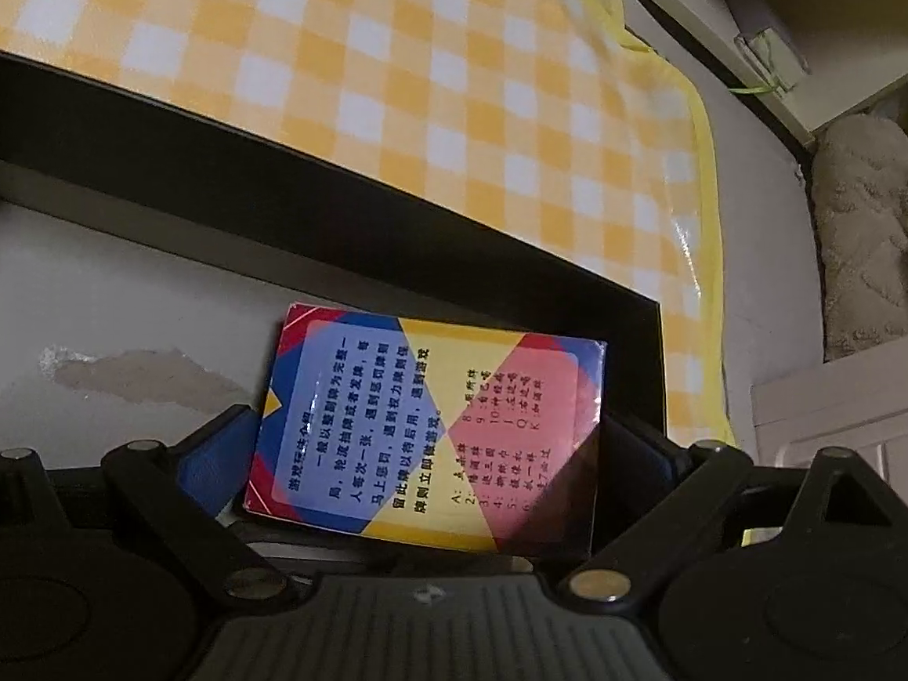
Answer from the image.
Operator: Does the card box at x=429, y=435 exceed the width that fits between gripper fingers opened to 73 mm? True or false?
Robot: False
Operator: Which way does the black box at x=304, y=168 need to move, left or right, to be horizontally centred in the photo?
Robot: Right
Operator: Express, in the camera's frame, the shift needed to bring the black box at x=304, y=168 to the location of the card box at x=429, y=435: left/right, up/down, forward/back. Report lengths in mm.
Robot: Right 26 mm, down 61 mm and forward 17 mm
